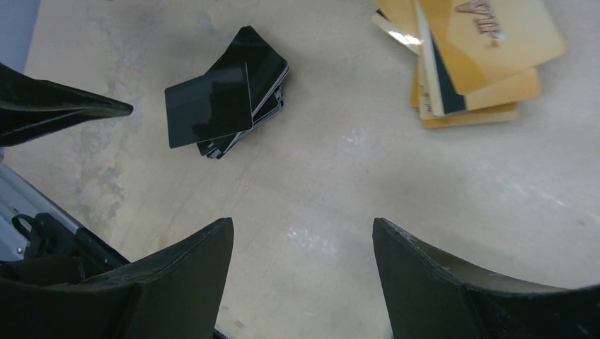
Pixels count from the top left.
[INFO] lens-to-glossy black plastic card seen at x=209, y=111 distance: 10 in
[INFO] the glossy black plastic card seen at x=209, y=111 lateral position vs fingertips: left 3 in
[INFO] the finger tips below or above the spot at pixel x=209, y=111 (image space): below
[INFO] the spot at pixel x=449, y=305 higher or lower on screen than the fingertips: lower
